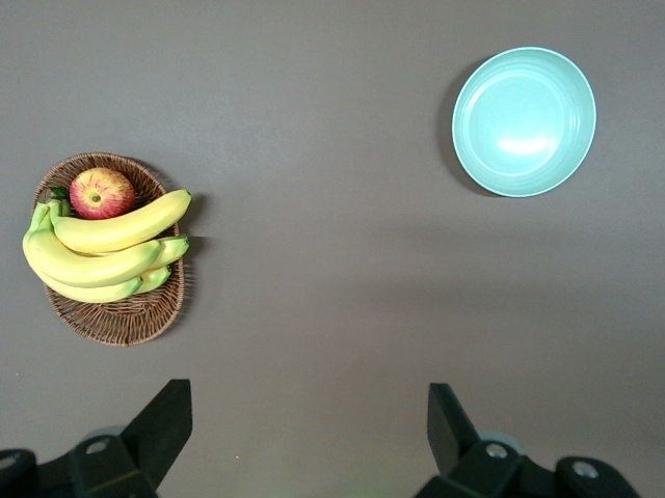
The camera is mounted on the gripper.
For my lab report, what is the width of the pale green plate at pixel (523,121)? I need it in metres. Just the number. 0.199
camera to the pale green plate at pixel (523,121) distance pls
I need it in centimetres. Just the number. 56.6
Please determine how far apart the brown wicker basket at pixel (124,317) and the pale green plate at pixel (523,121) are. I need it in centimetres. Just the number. 65.0
